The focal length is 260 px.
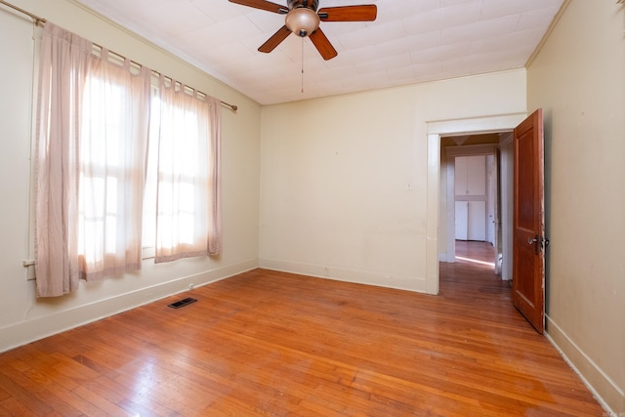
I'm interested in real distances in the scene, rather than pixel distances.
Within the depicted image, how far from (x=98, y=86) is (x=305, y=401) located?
10.7 feet

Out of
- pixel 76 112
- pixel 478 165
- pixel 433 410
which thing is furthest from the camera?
pixel 478 165

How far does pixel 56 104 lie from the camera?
2.21m

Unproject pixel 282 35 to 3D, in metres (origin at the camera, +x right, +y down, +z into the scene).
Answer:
(-0.26, -1.49, 2.20)

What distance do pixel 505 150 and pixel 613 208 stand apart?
3141mm

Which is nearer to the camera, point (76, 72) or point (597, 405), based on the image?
point (597, 405)

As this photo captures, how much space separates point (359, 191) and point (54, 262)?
3.64 meters

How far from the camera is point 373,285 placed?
3.98 m

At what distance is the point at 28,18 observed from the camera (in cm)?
212

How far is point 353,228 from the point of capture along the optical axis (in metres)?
4.19

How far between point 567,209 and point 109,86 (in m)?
4.39

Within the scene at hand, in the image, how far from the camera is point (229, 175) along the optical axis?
168 inches

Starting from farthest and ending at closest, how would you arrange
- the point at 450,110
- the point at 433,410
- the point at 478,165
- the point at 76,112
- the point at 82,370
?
the point at 478,165
the point at 450,110
the point at 76,112
the point at 82,370
the point at 433,410

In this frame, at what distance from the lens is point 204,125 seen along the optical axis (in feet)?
12.0

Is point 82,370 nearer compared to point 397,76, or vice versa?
point 82,370

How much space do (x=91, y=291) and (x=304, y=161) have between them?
10.9 ft

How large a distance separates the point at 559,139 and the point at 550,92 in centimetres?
59

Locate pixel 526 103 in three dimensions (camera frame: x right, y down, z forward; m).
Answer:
(2.71, -1.33, 3.24)

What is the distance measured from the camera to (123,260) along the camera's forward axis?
273 centimetres

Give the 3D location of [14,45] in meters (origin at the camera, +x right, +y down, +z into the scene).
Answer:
(-2.39, -1.31, 2.05)

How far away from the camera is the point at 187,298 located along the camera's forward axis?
10.7 ft

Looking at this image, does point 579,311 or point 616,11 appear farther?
point 579,311

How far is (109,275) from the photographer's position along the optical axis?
8.80 feet
